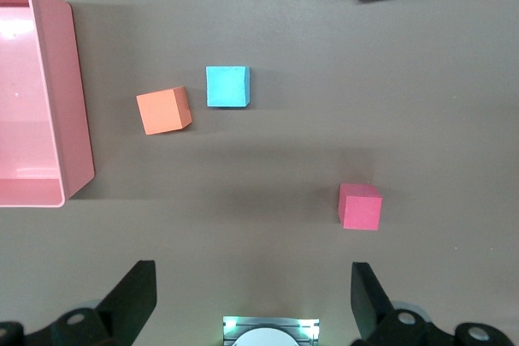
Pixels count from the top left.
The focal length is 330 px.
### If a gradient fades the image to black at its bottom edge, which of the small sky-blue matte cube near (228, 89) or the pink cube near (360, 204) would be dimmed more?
The pink cube

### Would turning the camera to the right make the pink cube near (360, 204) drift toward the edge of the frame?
No

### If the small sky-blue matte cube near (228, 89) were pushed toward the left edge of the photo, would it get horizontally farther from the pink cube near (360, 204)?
Yes

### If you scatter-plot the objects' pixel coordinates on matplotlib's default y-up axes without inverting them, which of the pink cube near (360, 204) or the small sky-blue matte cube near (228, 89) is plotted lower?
The small sky-blue matte cube

